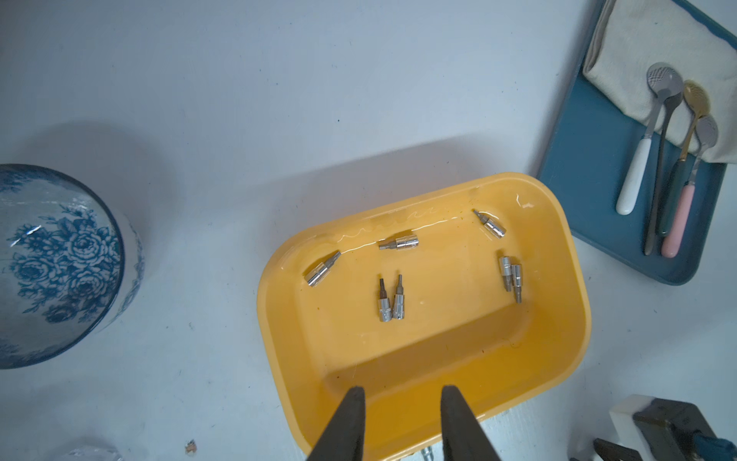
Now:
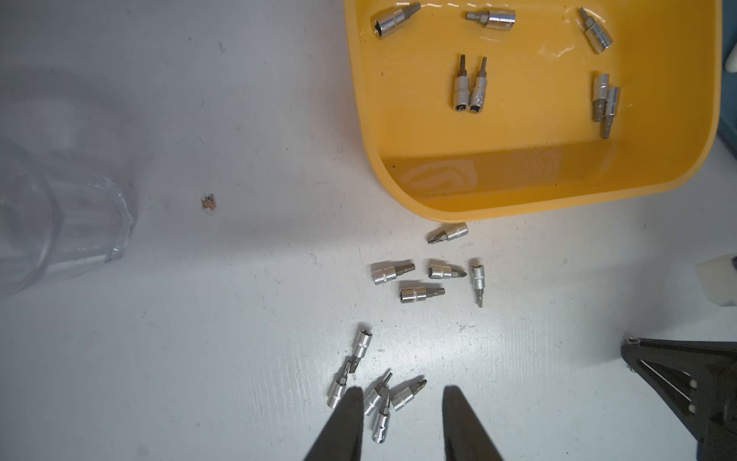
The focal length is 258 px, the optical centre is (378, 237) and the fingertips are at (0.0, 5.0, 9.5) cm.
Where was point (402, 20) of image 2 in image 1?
[325, 271]
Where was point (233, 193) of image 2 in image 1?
[209, 435]
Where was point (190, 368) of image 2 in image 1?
out of view
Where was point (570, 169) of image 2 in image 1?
[494, 334]
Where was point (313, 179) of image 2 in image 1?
[272, 404]
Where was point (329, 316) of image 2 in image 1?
out of view
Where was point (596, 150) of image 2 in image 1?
[513, 312]
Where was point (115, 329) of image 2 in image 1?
out of view
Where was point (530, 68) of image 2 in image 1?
[443, 264]
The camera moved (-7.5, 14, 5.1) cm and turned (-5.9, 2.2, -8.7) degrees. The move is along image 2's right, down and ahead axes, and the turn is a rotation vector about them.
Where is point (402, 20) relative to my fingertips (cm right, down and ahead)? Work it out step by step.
Same point in image 1: (325, 271)
Lens distortion: small, but non-square pixels can throw off triangulation
Estimated depth ≈ 18.3 cm
Right of the camera ≈ 1.7 cm
Down from the camera ≈ -14.4 cm
From the fingertips = (right, down, depth) − fingertips = (1.7, -14.4, 18.3) − (0.0, 5.0, 9.5) = (1.7, -19.4, 8.8) cm
Would closing now pinch that exact spot? no
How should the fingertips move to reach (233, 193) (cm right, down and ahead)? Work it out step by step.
Same point in image 1: (209, 435)
Lens distortion: small, but non-square pixels can throw off triangulation
Estimated depth ≈ 17.8 cm
Right of the camera ≈ -10.1 cm
Down from the camera ≈ -2.9 cm
From the fingertips = (right, down, depth) − fingertips = (-10.1, -2.9, 17.8) − (0.0, 5.0, 9.5) = (-10.1, -7.9, 8.3) cm
Would closing now pinch that exact spot? no
